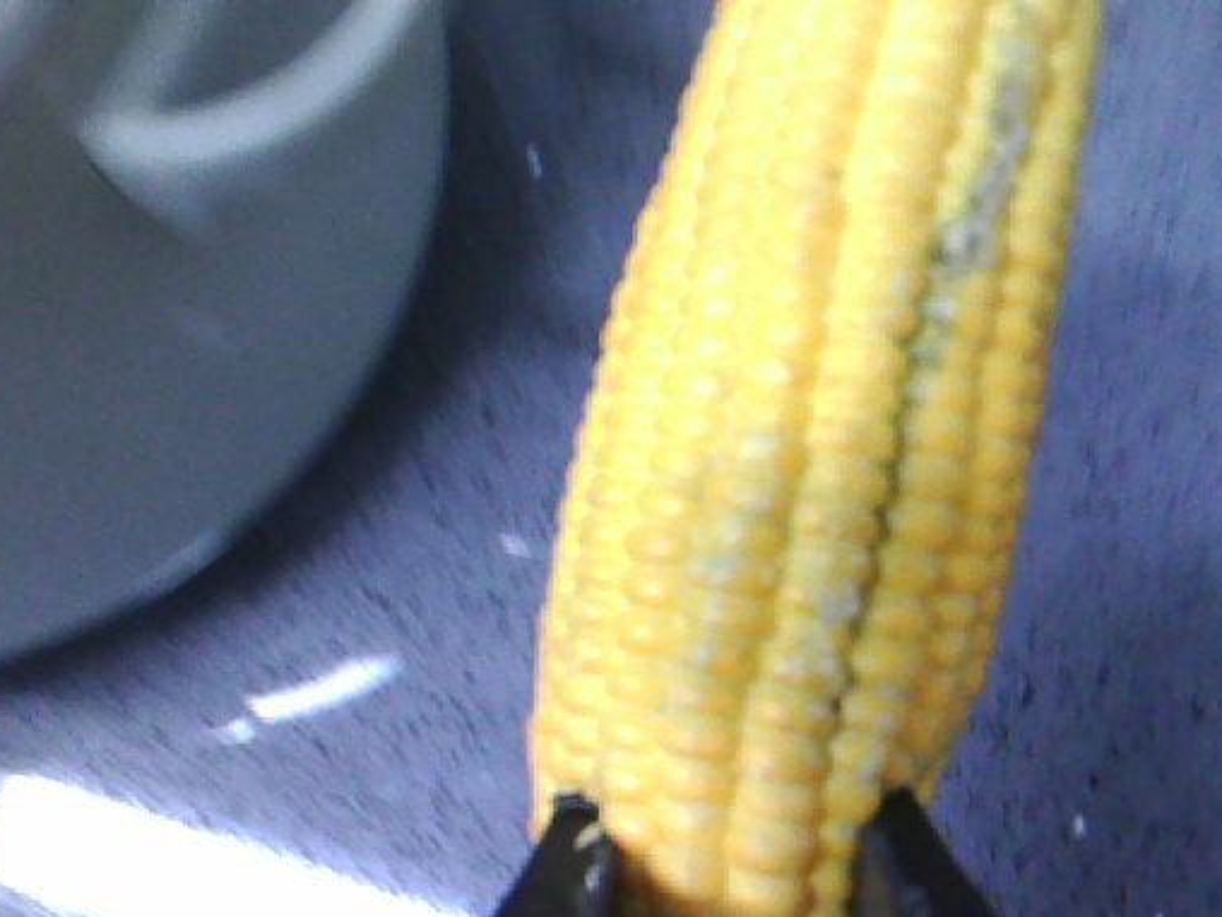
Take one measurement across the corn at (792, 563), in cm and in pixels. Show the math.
Real span ≈ 4.0 cm
Edges: (564, 515), (999, 607)
Apparent span = √((999 - 564)² + (607 - 515)²) = 445 px
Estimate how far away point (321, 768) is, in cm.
26.4
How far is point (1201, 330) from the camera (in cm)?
27.4
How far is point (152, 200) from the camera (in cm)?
16.8
